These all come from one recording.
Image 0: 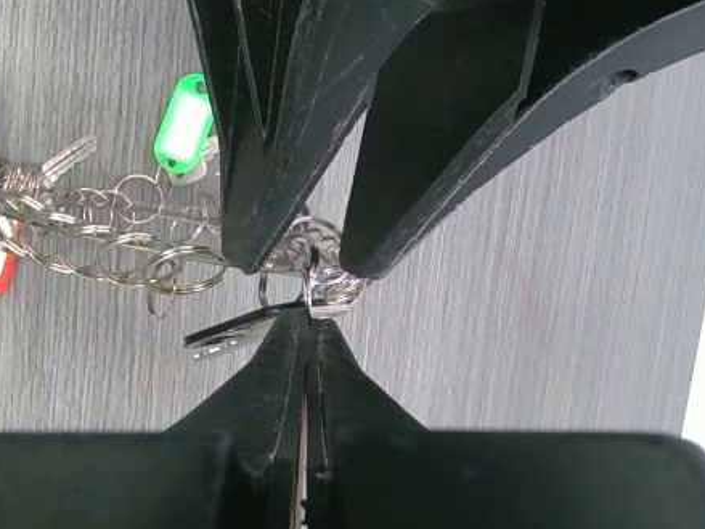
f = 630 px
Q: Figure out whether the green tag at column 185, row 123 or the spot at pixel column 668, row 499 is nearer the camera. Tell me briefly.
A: The closer one is the spot at pixel column 668, row 499.
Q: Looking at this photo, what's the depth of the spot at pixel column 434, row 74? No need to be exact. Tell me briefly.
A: About 14 cm.
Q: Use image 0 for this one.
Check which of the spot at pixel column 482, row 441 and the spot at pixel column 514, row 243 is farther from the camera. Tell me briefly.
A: It would be the spot at pixel column 514, row 243.
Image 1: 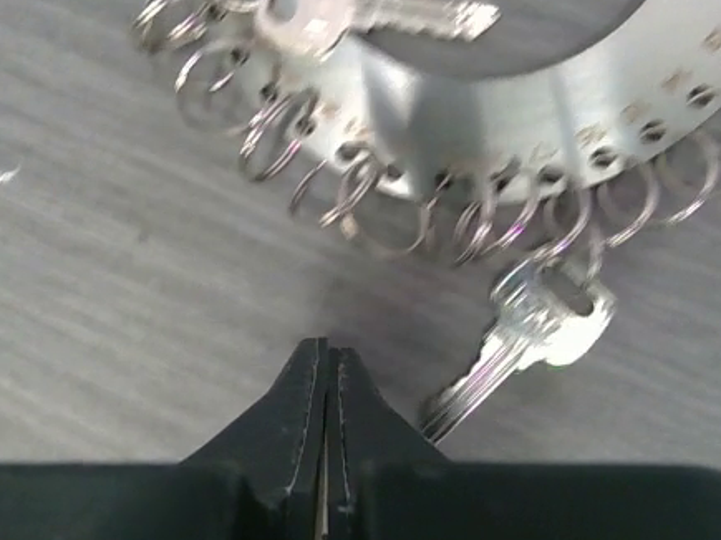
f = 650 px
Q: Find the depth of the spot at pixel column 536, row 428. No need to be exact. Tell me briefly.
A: I'd say 15 cm.
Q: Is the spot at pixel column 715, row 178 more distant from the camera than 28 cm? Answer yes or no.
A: no
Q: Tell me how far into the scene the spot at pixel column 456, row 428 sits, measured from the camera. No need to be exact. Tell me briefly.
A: Depth: 15 cm.
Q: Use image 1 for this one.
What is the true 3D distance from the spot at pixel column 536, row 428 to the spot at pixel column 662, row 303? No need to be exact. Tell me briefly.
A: 4 cm
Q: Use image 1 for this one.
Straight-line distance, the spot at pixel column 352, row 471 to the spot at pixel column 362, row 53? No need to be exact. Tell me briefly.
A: Looks like 10 cm.
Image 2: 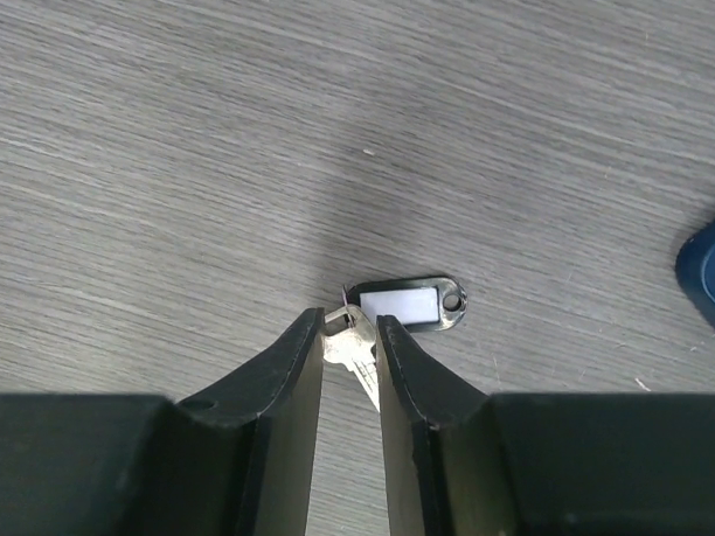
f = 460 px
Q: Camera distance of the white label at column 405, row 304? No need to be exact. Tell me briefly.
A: 18 cm or so.
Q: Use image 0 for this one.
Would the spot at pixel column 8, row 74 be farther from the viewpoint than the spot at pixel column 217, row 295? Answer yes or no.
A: no
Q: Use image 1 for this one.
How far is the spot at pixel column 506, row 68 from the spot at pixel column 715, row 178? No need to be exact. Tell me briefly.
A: It comes to 5 cm.
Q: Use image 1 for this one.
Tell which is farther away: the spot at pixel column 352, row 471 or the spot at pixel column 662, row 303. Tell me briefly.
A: The spot at pixel column 662, row 303 is further.
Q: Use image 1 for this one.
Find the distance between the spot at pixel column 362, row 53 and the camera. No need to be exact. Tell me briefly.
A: Roughly 15 cm.
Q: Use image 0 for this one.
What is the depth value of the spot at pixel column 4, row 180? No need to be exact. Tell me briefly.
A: It's 25 cm away.
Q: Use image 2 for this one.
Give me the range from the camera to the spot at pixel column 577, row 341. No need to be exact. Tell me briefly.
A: It's 18 cm away.
